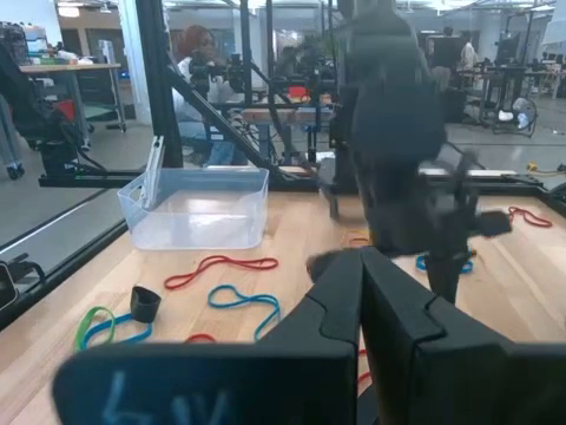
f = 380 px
Compare the depth of pixel x=560, y=256 and pixel x=96, y=312. Which is farther?
That's pixel x=560, y=256.

In this image, which is closer: pixel x=492, y=112 or pixel x=513, y=281?
It looks like pixel x=513, y=281 is nearer.

Which is the more distant of pixel x=160, y=194 and pixel x=265, y=274?
Pixel x=160, y=194 is further.

Depth estimate for pixel x=442, y=226, please.
27.2 cm, roughly.

